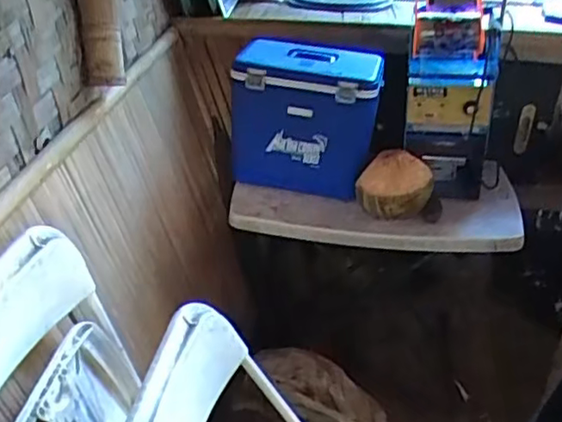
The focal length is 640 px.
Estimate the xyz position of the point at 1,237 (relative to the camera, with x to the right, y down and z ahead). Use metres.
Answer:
(-0.418, 0.039, 0.960)

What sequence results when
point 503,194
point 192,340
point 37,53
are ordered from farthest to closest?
point 503,194
point 37,53
point 192,340

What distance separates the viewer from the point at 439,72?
1.585 m

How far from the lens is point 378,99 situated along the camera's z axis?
1610 millimetres

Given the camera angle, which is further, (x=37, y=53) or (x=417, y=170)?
(x=417, y=170)

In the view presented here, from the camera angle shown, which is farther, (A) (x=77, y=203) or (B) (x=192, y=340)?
(A) (x=77, y=203)

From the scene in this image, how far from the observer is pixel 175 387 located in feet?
3.329

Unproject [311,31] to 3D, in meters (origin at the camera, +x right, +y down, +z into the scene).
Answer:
(0.087, -0.515, 1.836)

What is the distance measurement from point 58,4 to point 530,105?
1.368 meters

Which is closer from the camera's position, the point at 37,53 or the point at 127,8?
the point at 37,53

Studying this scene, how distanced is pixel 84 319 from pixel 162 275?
0.511 metres

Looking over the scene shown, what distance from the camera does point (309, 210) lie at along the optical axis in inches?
64.04

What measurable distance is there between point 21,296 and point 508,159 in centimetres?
144.3

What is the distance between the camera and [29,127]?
1100 mm

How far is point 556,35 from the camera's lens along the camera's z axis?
1872 millimetres

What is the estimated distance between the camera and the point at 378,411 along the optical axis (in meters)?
1.783

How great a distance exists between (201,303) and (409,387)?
42.65 inches

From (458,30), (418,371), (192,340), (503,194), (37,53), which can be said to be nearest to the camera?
(192,340)

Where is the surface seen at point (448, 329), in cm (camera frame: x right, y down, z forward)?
(54.8, 38.6, 208.2)

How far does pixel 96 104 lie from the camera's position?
1.344 meters

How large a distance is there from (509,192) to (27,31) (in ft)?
4.105

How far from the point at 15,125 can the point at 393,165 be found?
0.870 metres

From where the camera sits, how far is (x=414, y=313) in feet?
6.668
